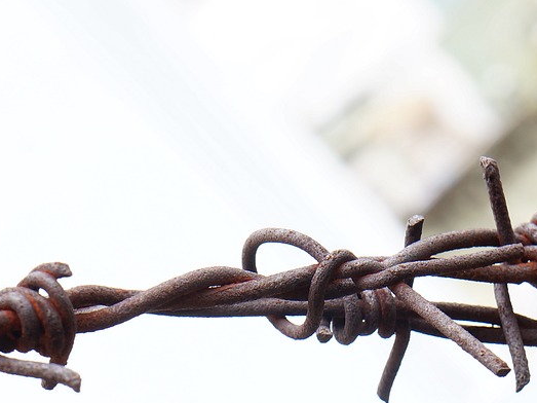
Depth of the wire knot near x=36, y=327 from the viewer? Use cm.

16.3 centimetres

